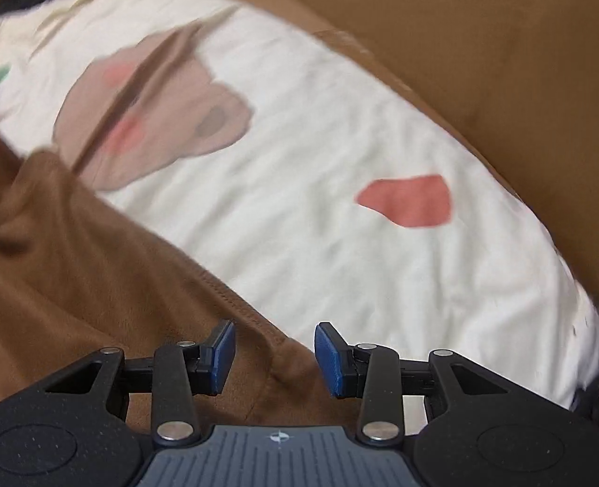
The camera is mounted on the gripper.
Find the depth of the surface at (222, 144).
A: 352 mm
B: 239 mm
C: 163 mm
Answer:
B
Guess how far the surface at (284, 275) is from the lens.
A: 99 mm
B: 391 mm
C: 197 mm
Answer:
C
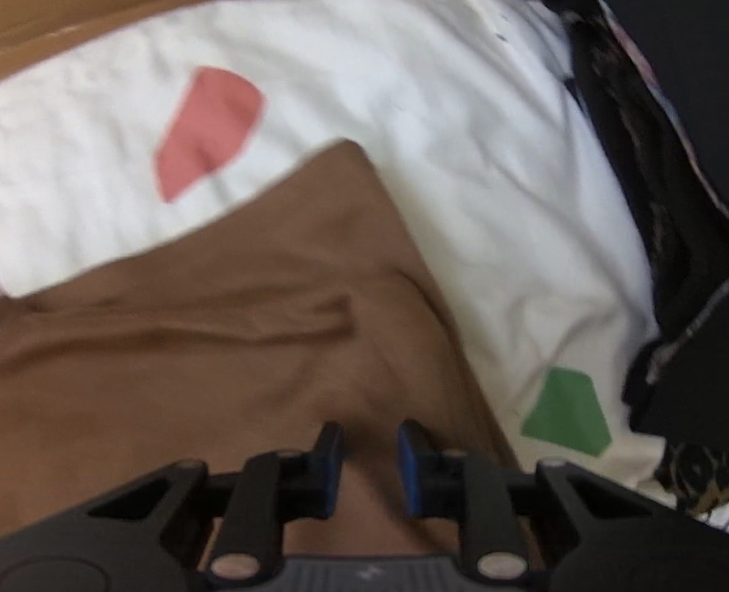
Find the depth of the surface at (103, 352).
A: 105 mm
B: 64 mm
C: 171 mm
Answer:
C
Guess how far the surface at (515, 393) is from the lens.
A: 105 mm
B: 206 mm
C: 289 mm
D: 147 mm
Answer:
B
